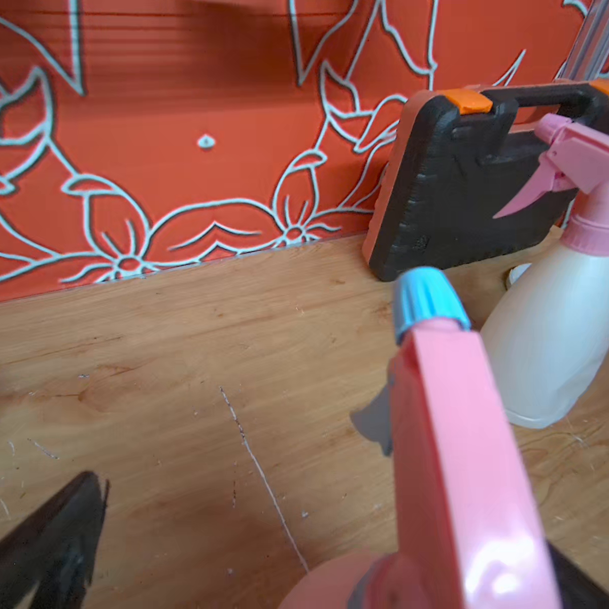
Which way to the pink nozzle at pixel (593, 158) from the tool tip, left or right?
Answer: right
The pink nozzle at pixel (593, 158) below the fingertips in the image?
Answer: no
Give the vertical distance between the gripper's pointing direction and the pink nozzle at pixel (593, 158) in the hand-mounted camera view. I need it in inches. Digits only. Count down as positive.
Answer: -2.5
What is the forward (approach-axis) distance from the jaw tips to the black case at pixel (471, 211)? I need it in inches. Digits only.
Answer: 11.9
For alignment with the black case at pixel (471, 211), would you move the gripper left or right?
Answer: right
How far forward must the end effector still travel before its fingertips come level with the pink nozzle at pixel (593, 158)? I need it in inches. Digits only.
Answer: 6.0
